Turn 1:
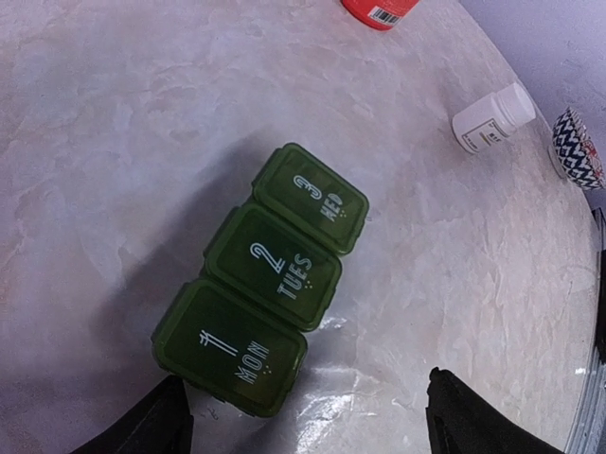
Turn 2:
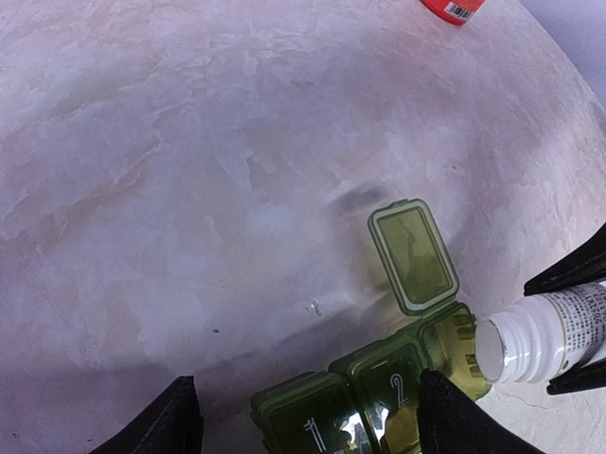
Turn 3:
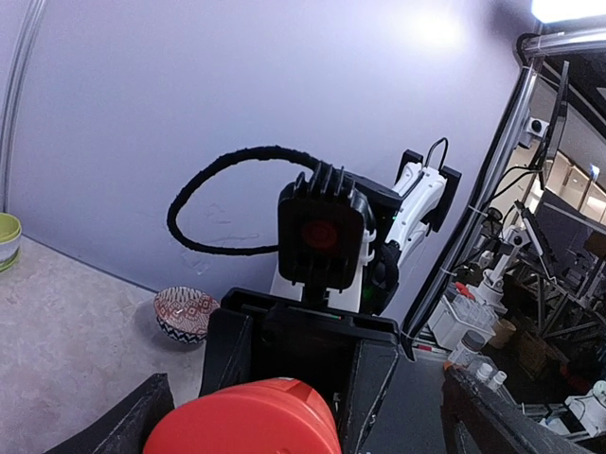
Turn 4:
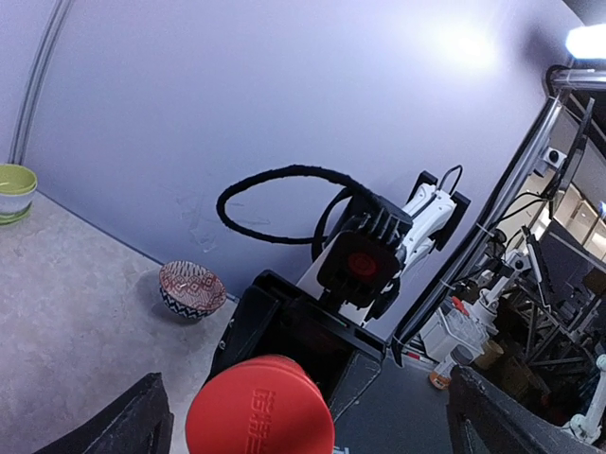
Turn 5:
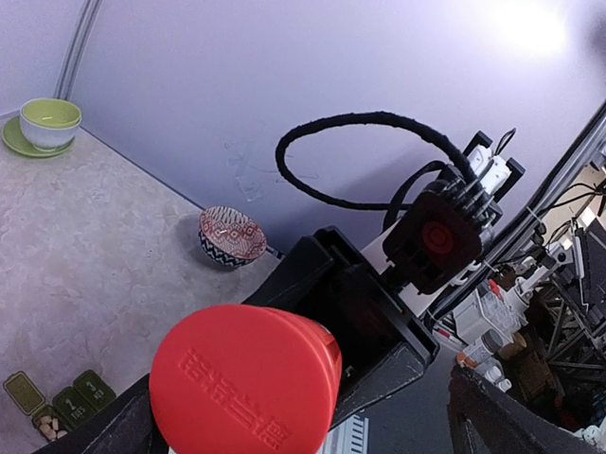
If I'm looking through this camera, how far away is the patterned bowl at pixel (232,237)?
56.3 cm
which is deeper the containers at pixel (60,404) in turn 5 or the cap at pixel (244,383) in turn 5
The containers
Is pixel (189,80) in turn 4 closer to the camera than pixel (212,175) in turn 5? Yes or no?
Yes
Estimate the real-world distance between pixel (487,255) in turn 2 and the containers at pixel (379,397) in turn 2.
10.3 cm
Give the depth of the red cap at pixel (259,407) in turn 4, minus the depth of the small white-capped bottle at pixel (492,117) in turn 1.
-9.5 cm
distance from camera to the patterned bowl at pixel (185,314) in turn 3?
53.6 cm
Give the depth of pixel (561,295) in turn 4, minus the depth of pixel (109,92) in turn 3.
237.0 cm
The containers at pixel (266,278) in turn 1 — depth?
9.8 cm
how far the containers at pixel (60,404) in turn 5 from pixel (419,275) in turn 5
31.7 cm
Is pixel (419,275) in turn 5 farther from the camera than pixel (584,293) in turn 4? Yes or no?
No
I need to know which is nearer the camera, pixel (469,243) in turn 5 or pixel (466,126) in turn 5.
Pixel (469,243) in turn 5
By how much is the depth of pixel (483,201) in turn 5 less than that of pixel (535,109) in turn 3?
44.2 cm
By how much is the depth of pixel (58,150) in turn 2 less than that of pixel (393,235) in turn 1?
5.4 cm
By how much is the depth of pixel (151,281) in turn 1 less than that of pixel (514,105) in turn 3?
46.1 cm
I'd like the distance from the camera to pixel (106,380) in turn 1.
8.7 cm
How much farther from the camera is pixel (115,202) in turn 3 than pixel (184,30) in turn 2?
45.9 cm
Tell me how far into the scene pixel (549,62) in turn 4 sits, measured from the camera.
52.4 cm
